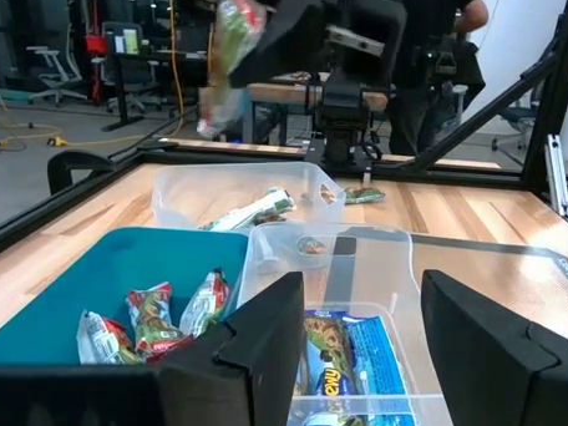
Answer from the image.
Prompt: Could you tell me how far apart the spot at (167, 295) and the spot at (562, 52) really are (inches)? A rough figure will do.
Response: approximately 28 in

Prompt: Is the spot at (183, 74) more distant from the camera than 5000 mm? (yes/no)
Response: no

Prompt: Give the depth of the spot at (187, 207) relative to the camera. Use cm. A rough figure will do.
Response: approximately 60 cm

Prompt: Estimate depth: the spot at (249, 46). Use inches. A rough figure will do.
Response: approximately 10 in

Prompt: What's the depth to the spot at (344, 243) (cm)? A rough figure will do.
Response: approximately 37 cm

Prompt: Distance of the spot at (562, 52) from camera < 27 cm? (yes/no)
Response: no

